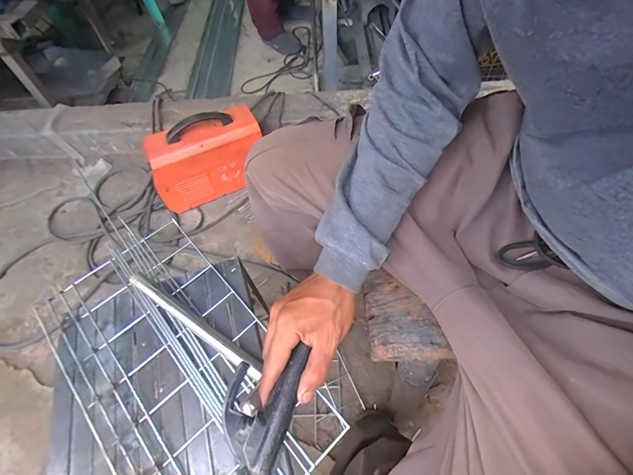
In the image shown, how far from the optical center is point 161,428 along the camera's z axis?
37.9 centimetres

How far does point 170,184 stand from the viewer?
0.921 metres

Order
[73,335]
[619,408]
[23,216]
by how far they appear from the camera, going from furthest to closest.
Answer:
[23,216], [73,335], [619,408]

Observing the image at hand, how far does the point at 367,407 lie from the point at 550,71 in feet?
2.288

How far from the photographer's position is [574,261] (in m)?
0.298

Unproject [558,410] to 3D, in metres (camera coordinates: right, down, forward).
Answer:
(0.186, 0.132, 0.255)

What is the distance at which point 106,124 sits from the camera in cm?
108.1

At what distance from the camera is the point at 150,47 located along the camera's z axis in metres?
2.090

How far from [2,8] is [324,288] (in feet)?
5.095

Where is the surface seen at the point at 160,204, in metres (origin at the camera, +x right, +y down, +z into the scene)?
(-0.482, -0.102, 1.030)

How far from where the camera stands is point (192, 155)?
90.3cm

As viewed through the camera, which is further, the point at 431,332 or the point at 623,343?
the point at 431,332

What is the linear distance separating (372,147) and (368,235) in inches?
3.65

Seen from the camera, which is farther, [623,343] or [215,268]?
[215,268]

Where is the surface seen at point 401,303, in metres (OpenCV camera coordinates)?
(0.110, 0.085, 0.429)

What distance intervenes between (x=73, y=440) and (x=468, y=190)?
1.730ft

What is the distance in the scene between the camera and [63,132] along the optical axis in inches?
43.13

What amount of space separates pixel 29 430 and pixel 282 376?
0.807 m

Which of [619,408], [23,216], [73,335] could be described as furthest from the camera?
[23,216]

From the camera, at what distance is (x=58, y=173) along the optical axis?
114.6cm

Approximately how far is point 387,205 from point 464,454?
0.761ft

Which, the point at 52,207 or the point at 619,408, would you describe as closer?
the point at 619,408

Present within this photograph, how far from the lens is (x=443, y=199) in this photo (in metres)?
0.389
